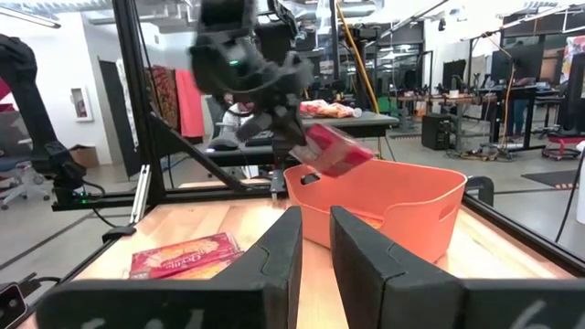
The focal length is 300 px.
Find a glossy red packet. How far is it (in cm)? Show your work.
Location: (161, 261)
Edges: (131, 269), (236, 245)
Span in pixels = √((236 - 131)² + (269 - 245)²) = 108 px
Actual span ≈ 16.6 cm
Distance from the camera = focal length · actual span / span in pixels = 300 · 16.6 / 108 = 46.1 cm
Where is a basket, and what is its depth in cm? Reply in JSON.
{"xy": [380, 185], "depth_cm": 60.2}
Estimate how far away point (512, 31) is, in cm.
452.8
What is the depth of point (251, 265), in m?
0.064
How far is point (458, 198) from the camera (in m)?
0.419
